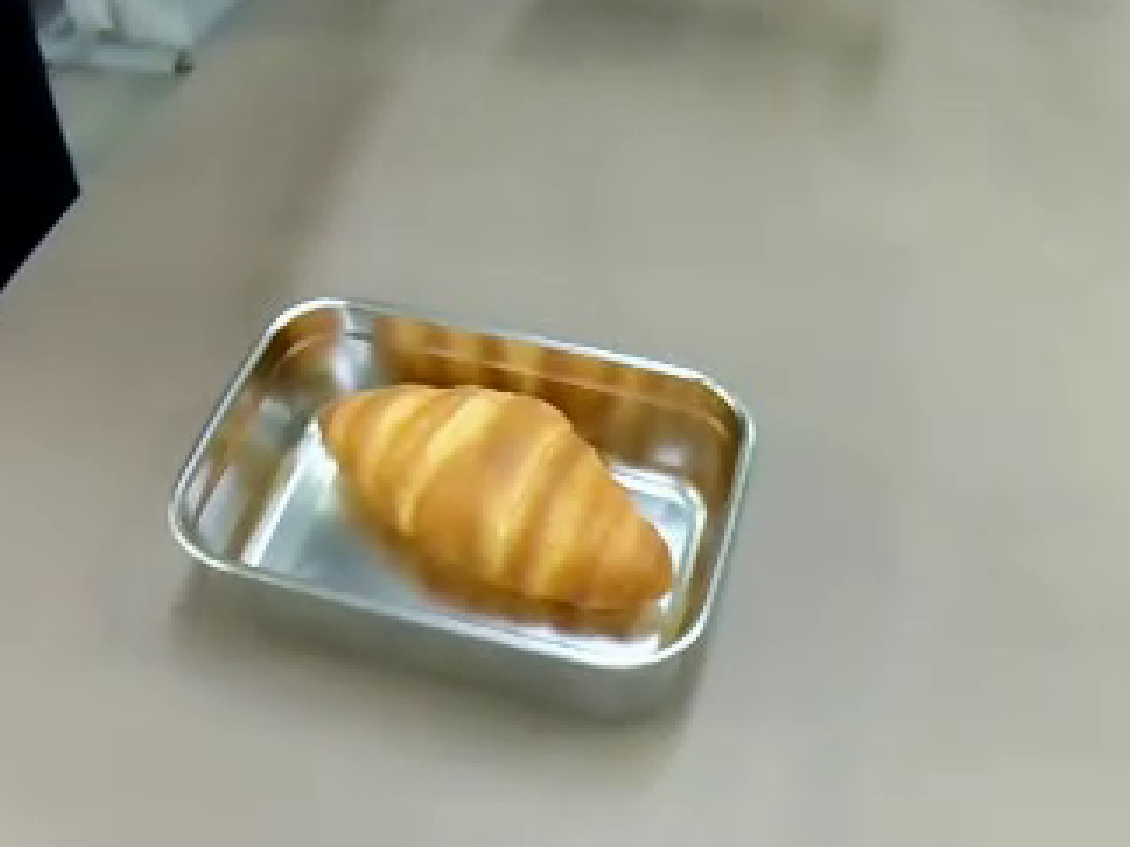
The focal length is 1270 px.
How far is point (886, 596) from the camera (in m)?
0.47
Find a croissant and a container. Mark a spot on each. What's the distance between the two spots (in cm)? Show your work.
Croissant: pixel (481, 474), depth ≈ 43.6 cm
Container: pixel (316, 593), depth ≈ 41.5 cm
Gap across the image ≈ 6.7 cm
Depth gap = 43.6 − 41.5 = 2.1 cm
Total distance = √(gap across the image² + depth gap²) = √(6.7² + 2.1²) = 7.0 cm
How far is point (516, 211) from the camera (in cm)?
58.0
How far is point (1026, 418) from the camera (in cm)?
51.9
